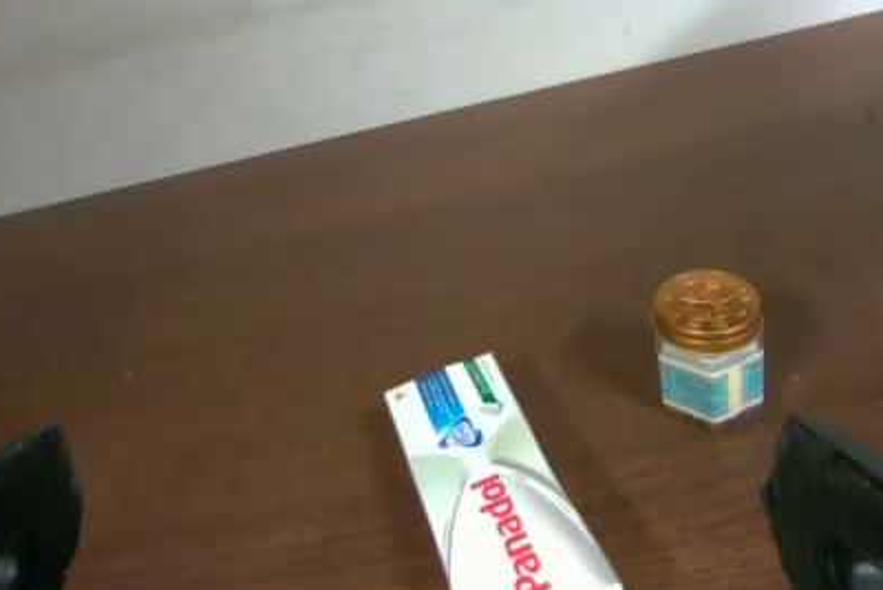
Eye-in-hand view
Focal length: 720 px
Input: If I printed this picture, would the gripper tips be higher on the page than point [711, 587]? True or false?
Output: True.
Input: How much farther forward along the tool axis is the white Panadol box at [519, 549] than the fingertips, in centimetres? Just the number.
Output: 9.0
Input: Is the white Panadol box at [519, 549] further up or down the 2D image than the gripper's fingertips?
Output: Down.
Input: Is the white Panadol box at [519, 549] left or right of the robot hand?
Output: right
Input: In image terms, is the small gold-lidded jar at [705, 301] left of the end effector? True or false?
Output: False.
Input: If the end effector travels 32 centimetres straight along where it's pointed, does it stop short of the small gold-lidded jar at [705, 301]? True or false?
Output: False.
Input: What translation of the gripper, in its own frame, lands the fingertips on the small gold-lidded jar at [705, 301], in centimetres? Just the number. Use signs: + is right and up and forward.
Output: [10.7, -8.3, 16.2]
